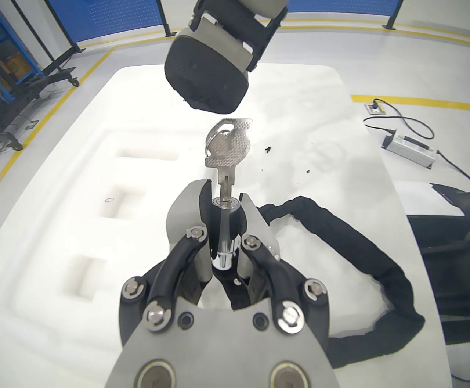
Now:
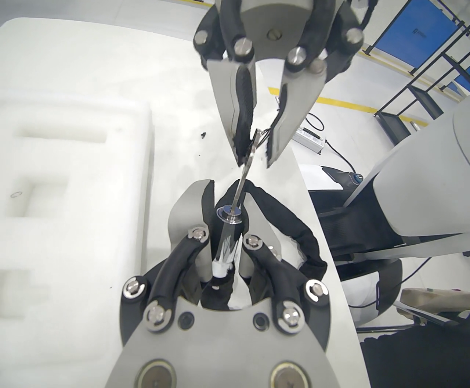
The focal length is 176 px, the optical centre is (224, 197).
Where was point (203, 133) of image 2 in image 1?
[268, 148]
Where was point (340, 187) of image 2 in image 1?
[461, 213]
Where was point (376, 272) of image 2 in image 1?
out of view
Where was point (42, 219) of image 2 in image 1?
[123, 219]
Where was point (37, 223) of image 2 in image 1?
[118, 222]
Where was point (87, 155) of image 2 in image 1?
[162, 170]
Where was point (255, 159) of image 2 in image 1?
[327, 173]
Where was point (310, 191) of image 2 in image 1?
[409, 217]
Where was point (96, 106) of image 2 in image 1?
[173, 130]
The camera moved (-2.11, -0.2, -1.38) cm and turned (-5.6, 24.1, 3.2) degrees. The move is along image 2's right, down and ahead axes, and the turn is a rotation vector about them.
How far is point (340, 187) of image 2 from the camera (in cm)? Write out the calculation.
Same point in image 1: (461, 213)
Lens distortion: too large to triangulate
Depth by eye ~ 67.3 cm
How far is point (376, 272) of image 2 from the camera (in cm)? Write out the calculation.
Same point in image 1: out of view, so can't triangulate
Depth by eye ~ 54.7 cm
